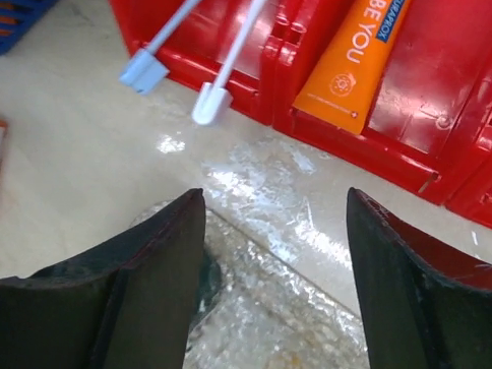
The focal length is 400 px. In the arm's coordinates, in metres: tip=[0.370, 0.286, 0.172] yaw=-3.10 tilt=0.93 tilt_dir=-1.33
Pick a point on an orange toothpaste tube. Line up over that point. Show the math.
Orange toothpaste tube: at (336, 95)
Spot straight below the gripper: (331, 179)
Gap right in the picture ≈ 0.010 m
Gap up in the picture ≈ 0.055 m
Picture right, in the arm's axes = (cos(yaw), sin(yaw)) = (cos(-3.10), sin(-3.10)) = (-0.999, -0.042)
Picture up, in the arm's axes = (-sin(yaw), cos(yaw)) = (0.042, -0.999)
Move = gap right × picture right + gap up × picture up = 0.010 × (-0.999, -0.042) + 0.055 × (0.042, -0.999) = (-0.008, -0.055) m
New position = tip + move = (0.370, 0.286) + (-0.008, -0.055) = (0.362, 0.231) m
Length of the move = √((-0.008)² + (-0.055)²) = 0.056 m
Lined up before the move (within 0.02 m)? 0.056 ≥ 0.02, so no
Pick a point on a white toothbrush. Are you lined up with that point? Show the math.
White toothbrush: at (214, 98)
Spot straight below the gripper: (331, 179)
Gap right in the picture ≈ -0.066 m
Gap up in the picture ≈ 0.054 m
Picture right, in the arm's axes = (cos(yaw), sin(yaw)) = (cos(-3.10), sin(-3.10)) = (-0.999, -0.042)
Picture up, in the arm's axes = (-sin(yaw), cos(yaw)) = (0.042, -0.999)
Move = gap right × picture right + gap up × picture up = -0.066 × (-0.999, -0.042) + 0.054 × (0.042, -0.999) = (0.068, -0.051) m
New position = tip + move = (0.370, 0.286) + (0.068, -0.051) = (0.438, 0.235) m
Length of the move = √(0.068² + (-0.051)²) = 0.085 m
Lined up (within 0.02 m)? 0.085 ≥ 0.02, so no
